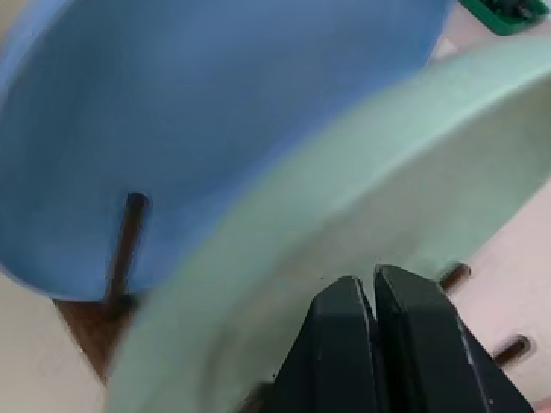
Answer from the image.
How far off is the surface at (12, 389) from whoever took this picture?
=> approximately 0.244 meters
How far off is the surface at (287, 108) from whoever took this picture?
=> approximately 0.240 meters
How far off is the surface at (94, 167) from whoever took this picture?
=> approximately 0.199 meters
How far off is the surface at (454, 254) from whoever took this picture?
=> approximately 0.225 meters
